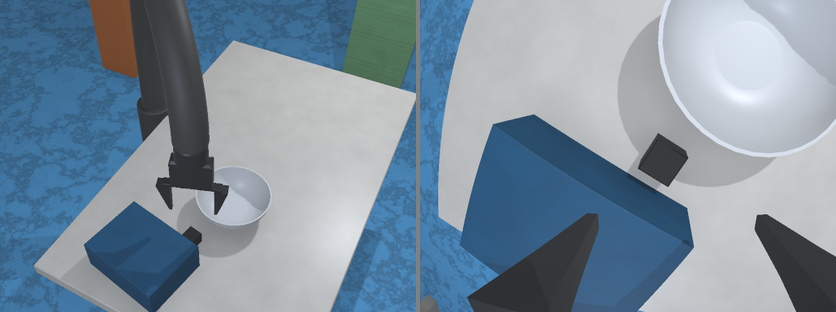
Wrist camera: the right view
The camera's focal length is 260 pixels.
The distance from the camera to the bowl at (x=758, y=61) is 19.7 cm.
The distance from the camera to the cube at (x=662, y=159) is 20.5 cm.
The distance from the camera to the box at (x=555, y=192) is 18.0 cm.
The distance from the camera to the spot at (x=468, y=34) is 23.0 cm.
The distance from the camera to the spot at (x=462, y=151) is 26.3 cm.
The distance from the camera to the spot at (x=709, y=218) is 24.3 cm.
